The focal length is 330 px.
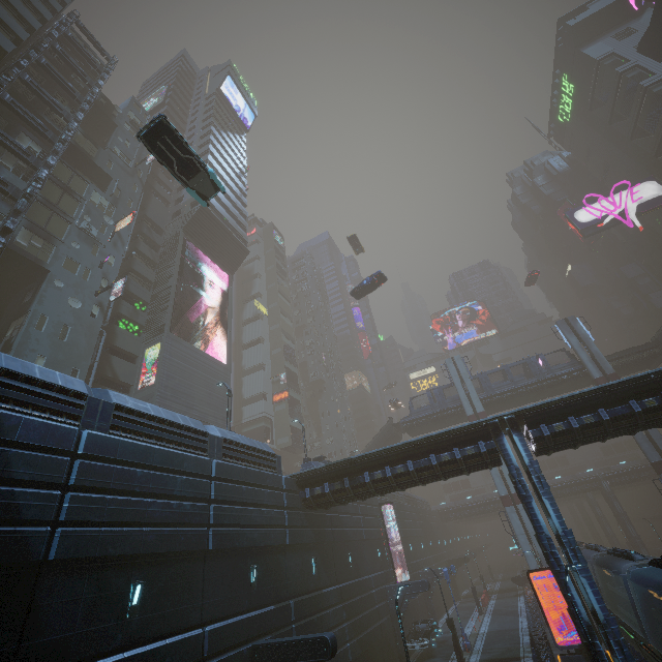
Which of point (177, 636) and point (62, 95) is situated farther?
point (62, 95)

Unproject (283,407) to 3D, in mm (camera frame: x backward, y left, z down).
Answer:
(-59219, 8420, 13602)

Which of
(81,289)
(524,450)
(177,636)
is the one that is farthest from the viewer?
(81,289)

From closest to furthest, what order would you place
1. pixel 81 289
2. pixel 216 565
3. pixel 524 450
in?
pixel 216 565 < pixel 524 450 < pixel 81 289

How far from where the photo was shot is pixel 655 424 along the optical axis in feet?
52.6

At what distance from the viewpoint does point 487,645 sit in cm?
2609

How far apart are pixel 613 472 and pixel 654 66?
65070 mm

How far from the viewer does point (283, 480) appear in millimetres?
20047

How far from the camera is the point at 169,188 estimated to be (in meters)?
46.4

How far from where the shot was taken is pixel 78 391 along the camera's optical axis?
1161 cm

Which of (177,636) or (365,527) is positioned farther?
(365,527)

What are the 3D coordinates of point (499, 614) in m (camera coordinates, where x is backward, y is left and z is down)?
(-35.25, -17.90, 30.24)

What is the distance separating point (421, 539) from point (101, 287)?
47425mm

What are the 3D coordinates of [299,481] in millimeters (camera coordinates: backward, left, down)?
(-21000, 2002, 9548)

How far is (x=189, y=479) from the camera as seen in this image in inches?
545

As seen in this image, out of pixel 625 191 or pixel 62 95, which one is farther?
pixel 625 191

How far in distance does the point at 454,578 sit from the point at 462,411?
27.4 metres

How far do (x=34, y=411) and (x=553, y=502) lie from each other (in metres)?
20.9

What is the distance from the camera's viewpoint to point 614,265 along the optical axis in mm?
75562

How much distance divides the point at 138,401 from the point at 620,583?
26772 millimetres

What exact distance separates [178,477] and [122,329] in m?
22.4

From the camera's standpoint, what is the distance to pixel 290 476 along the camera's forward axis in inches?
840

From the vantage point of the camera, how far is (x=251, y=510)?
1652 cm
